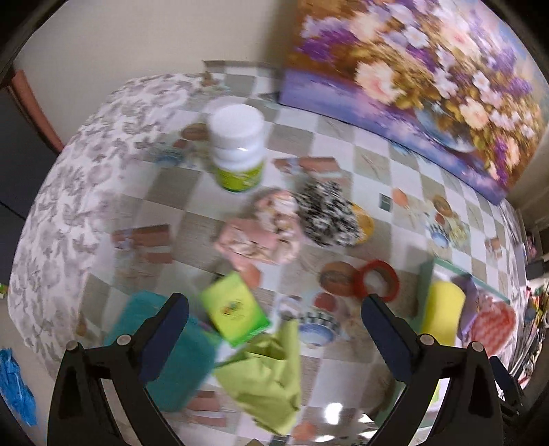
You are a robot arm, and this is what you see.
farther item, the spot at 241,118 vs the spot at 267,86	spot at 267,86
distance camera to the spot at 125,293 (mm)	202
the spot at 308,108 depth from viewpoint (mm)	314
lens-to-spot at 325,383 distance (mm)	187
